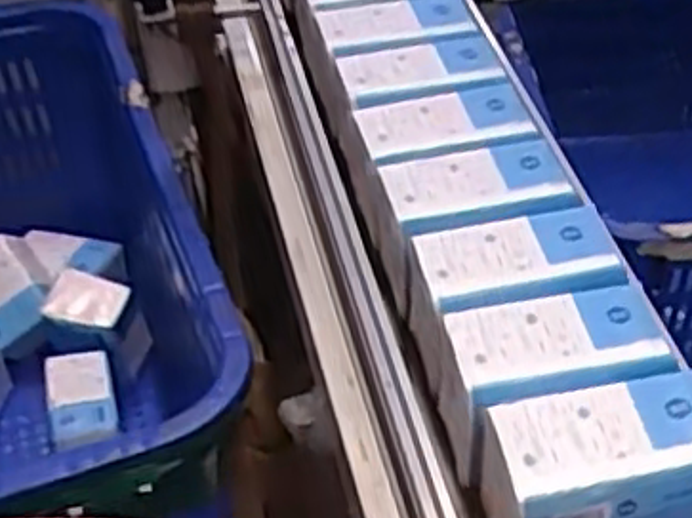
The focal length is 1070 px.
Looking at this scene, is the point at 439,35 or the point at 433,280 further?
the point at 439,35

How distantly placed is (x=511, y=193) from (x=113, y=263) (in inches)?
33.59

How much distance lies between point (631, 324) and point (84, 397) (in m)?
0.77

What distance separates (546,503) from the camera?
0.51 meters

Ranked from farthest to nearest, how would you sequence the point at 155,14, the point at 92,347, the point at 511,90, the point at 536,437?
the point at 92,347 → the point at 155,14 → the point at 511,90 → the point at 536,437

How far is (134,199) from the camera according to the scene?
1416mm

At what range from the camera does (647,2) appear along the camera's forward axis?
1.60 m

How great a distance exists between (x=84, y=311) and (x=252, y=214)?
25.4cm

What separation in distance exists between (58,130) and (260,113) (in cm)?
58.6

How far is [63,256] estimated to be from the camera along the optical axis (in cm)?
147.5

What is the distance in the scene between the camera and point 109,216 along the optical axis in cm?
144.2

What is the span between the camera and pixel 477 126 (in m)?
0.74

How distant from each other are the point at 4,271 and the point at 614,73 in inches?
37.55

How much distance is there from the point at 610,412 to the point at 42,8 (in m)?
0.96

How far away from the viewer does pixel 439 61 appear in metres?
0.80

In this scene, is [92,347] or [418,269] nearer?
[418,269]

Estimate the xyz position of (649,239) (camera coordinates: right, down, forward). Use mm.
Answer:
(279, -18, 963)

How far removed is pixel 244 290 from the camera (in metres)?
1.27

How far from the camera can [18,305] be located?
53.36 inches

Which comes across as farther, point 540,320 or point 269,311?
point 269,311

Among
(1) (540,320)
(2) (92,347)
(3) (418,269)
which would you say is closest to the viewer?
(1) (540,320)

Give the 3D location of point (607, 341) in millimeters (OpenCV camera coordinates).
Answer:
(145, 47, 586)

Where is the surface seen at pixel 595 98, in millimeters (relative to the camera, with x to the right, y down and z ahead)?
(415, -270, 1747)
